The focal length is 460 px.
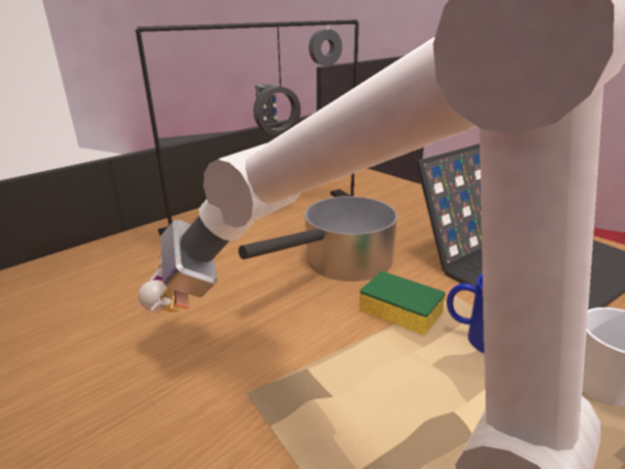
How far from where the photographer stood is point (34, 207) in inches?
34.13

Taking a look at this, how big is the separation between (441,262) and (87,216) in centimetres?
71.0

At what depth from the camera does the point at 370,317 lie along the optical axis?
0.719m

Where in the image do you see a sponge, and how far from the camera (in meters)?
[402, 302], 0.685 meters

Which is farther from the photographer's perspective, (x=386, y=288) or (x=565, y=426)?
(x=386, y=288)

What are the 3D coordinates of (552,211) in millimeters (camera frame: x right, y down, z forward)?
(128, -12, 243)

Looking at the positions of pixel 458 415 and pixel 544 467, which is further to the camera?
pixel 458 415

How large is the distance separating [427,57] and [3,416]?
24.26 inches

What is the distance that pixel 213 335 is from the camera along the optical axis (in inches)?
26.90

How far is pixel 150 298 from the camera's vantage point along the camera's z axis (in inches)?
23.96

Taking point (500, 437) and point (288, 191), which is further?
point (288, 191)

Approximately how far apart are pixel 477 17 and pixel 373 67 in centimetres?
212.3

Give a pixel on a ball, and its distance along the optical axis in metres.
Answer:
[150,293], 0.609 metres

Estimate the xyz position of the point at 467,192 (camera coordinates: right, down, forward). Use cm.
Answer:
(29.1, -7.8, 86.0)

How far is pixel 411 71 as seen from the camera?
10.95 inches

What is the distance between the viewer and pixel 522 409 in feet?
0.968

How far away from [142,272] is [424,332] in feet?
1.701

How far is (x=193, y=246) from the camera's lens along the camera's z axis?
0.560 metres

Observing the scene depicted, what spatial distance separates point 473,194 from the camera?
0.869 metres
